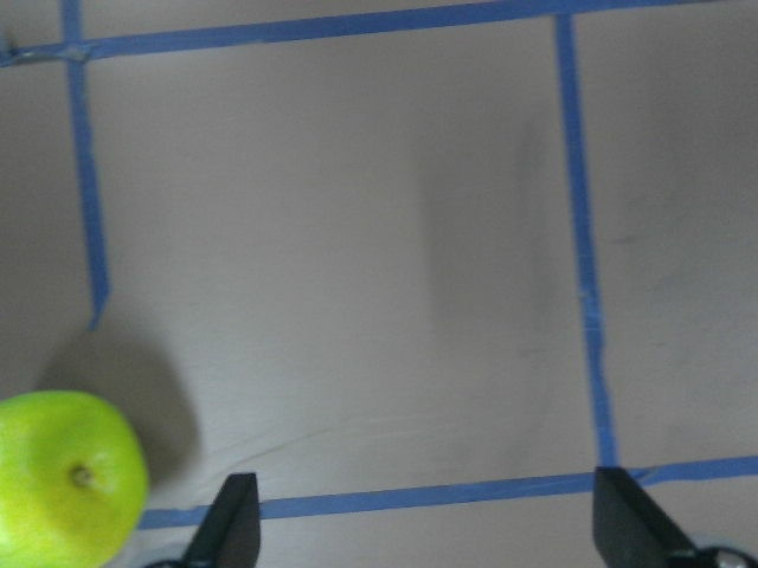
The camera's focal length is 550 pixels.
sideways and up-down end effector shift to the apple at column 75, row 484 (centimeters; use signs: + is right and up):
(-14.8, -4.0)
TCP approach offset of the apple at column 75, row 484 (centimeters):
7.8
